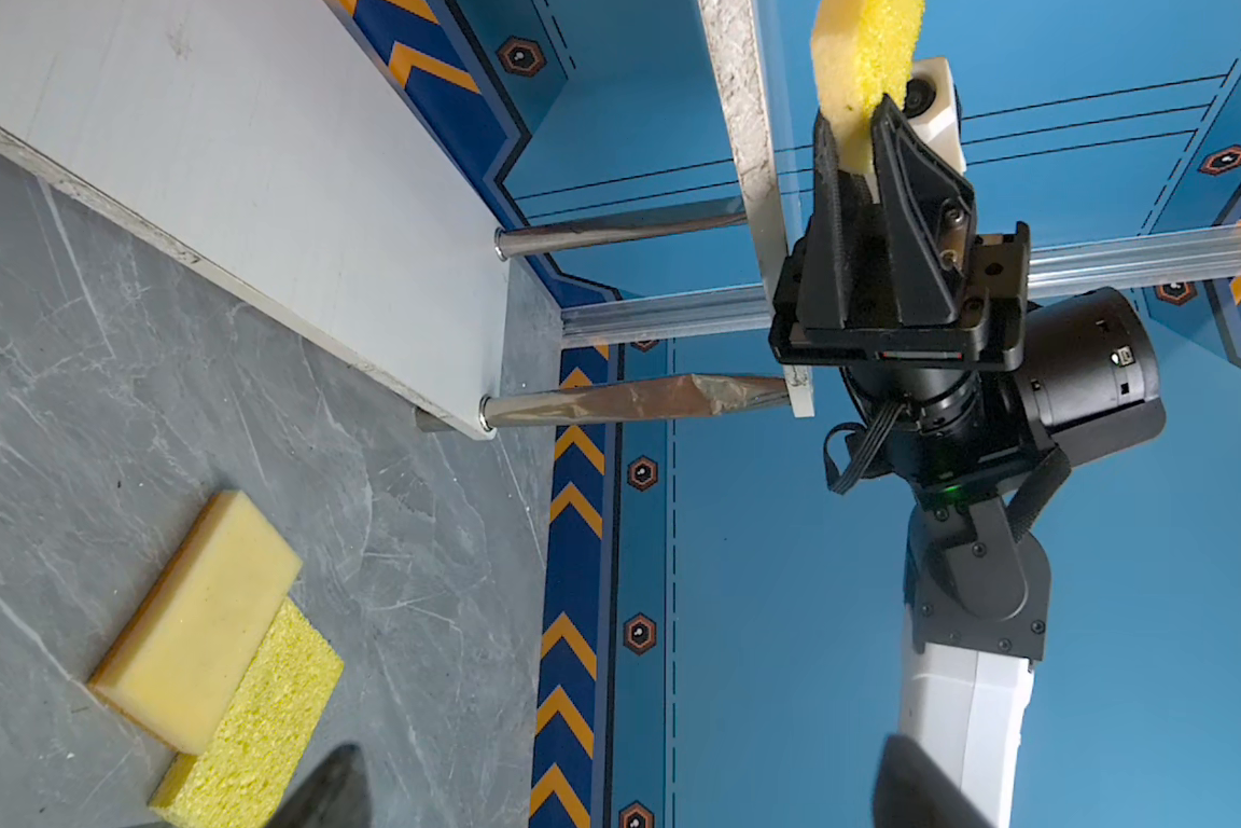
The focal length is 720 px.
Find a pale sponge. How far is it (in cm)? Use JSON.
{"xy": [173, 665], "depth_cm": 37.8}
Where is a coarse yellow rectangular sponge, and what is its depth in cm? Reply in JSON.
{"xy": [224, 791], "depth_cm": 41.0}
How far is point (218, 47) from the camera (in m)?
0.384
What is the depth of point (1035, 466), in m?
0.349
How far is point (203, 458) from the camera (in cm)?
43.2
